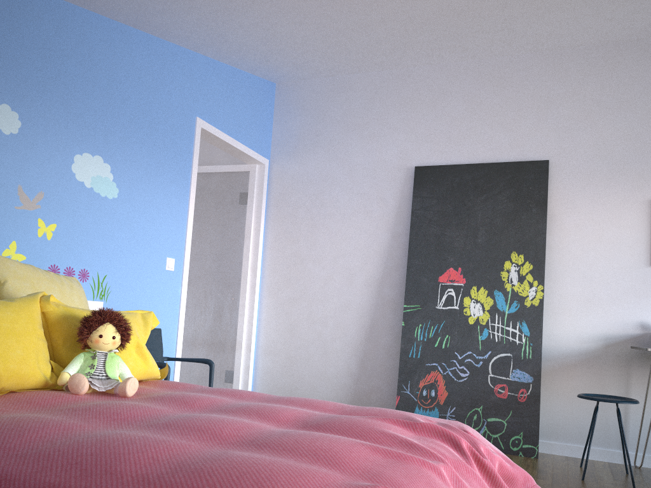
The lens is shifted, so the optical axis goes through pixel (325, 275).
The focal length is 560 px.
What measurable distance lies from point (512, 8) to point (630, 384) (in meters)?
2.43

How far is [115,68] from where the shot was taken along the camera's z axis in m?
3.18

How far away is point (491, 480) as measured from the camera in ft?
5.77

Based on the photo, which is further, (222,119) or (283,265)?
(283,265)

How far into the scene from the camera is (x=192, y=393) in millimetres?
2142

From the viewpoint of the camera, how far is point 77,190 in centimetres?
296

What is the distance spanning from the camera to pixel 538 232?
3871 millimetres

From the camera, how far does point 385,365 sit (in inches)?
168

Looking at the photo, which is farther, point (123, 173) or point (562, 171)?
point (562, 171)

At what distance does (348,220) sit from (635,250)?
80.4 inches

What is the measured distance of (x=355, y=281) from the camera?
175 inches

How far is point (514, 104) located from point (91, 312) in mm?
3318

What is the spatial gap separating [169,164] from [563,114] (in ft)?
8.98

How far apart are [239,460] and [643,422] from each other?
10.8 ft

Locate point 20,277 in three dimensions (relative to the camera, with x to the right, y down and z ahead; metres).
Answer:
(-1.25, 0.01, 2.31)

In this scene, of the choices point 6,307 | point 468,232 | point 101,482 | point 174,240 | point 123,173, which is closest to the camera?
point 101,482

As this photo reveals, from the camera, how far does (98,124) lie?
3079mm

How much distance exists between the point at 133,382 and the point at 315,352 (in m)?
2.57

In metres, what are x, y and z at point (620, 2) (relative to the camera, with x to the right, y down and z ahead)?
(1.61, -1.49, 3.08)

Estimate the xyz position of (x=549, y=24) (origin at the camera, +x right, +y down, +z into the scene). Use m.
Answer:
(1.37, -1.53, 3.43)

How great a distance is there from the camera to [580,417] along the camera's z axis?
147 inches

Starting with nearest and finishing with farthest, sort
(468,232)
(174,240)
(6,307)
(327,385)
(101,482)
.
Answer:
(101,482) < (6,307) < (174,240) < (468,232) < (327,385)

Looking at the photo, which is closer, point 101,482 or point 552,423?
point 101,482
